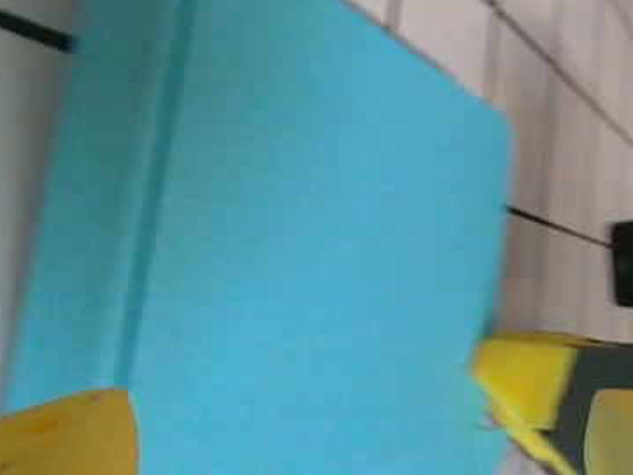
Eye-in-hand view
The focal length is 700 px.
From the lens, the box at 267,274 is about 166 mm away.
The difference in camera distance, the spot at pixel 384,297 minus the spot at pixel 78,454, is 136 mm.
A string stretched from the box at 267,274 to the spot at pixel 568,35 would measure 369 mm.
The spot at pixel 358,311 is at a depth of 203 mm.
Along the camera's viewing axis, the spot at pixel 391,92 is 206 mm out.
distance from the spot at pixel 78,454 to the spot at pixel 453,412 is roughly 211 mm
